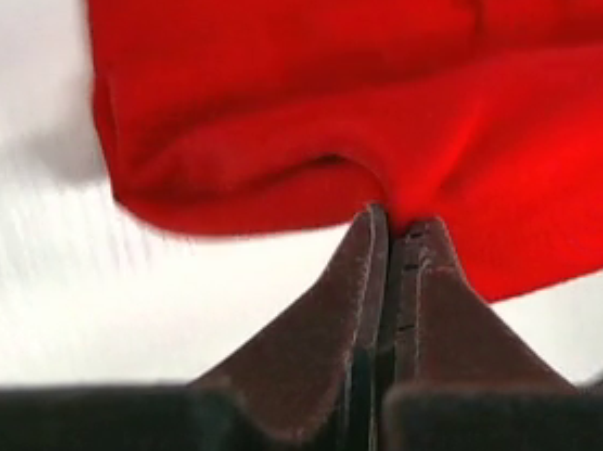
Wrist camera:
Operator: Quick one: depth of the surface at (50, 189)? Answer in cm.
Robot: 28.0 cm.
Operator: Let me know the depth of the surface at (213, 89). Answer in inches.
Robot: 11.5 in.
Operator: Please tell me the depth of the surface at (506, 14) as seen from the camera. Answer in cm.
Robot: 35.5 cm.
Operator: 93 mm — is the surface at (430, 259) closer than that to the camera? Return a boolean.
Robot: False
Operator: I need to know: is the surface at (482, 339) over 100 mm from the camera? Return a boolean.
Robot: False
